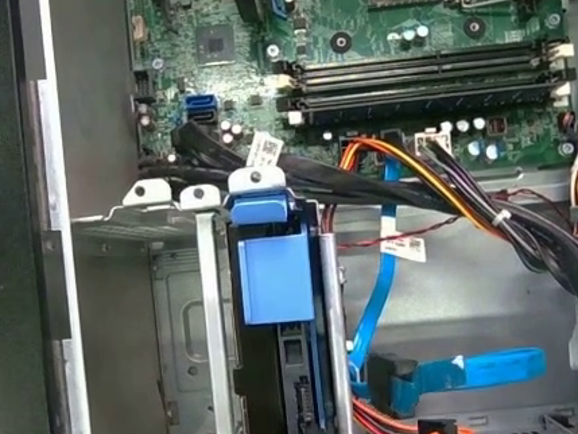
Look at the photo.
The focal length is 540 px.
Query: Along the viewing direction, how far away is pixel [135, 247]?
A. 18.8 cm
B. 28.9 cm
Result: B. 28.9 cm
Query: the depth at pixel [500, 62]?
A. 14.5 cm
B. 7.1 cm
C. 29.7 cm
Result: C. 29.7 cm
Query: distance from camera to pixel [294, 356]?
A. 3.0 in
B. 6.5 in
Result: B. 6.5 in
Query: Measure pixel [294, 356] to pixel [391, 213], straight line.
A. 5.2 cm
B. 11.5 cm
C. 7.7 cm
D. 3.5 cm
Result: B. 11.5 cm
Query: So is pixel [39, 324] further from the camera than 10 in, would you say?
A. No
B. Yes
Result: A. No
